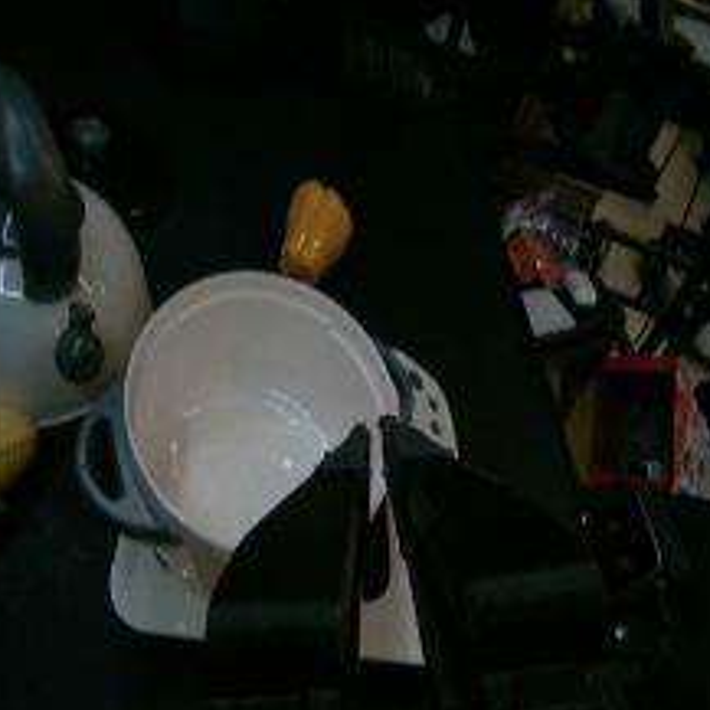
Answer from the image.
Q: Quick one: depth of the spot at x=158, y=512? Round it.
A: 0.18 metres.
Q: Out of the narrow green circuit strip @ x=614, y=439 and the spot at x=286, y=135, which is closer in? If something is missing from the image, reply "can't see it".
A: can't see it
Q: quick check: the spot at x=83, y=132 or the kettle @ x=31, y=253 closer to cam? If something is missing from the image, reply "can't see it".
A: I'd say the kettle @ x=31, y=253.
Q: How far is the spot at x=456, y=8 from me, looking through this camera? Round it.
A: 0.74 metres, roughly.
